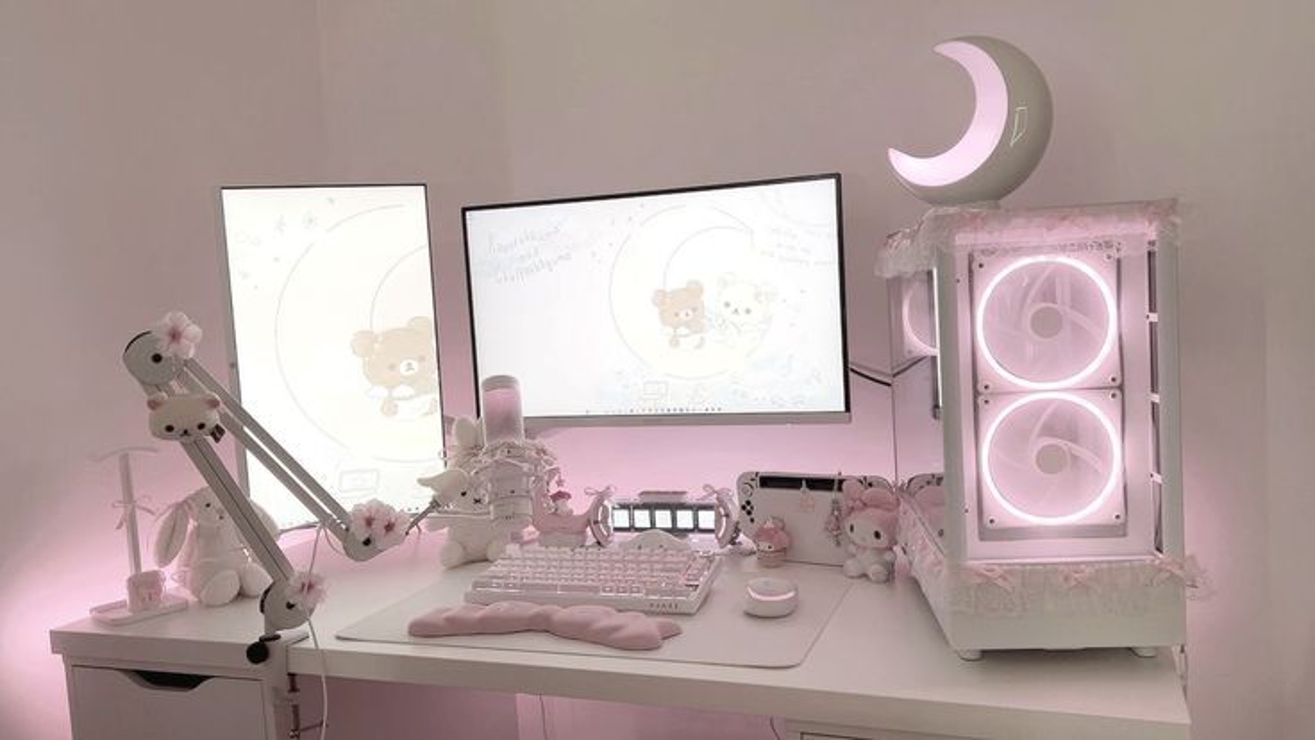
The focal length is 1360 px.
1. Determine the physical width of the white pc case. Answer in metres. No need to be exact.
It measures about 0.3 m.
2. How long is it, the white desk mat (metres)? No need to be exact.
Best guess, 0.6 m.
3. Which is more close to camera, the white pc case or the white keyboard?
Pretty sure it's the white pc case.
